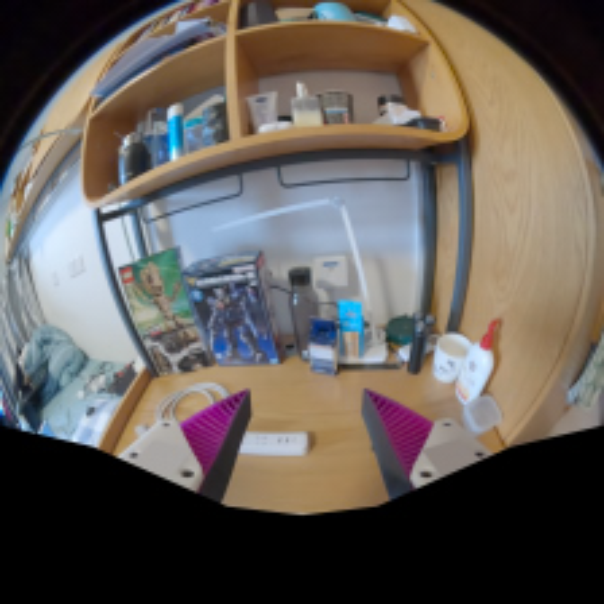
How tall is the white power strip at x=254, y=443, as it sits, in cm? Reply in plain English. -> It's 3.0 centimeters tall.
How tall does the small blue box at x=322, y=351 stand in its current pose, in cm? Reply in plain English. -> It's 13.9 centimeters tall.
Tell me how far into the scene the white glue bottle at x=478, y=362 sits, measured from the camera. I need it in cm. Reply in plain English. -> It's roughly 35.3 centimeters from the lens.
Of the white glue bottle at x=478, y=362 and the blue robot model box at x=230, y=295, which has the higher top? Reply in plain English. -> It's the blue robot model box.
